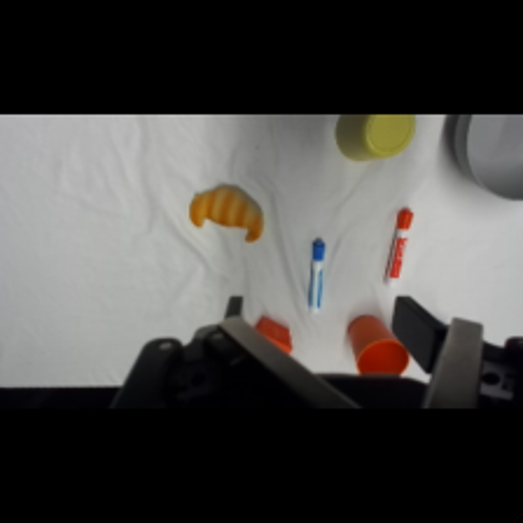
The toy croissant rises 2.7 centimetres from the table.
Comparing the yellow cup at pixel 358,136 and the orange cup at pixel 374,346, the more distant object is the orange cup.
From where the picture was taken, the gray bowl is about 39.3 centimetres away.
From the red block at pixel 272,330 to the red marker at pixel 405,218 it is 27.3 centimetres.
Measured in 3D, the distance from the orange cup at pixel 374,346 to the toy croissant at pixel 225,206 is 34.6 centimetres.
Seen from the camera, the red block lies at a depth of 47.6 centimetres.
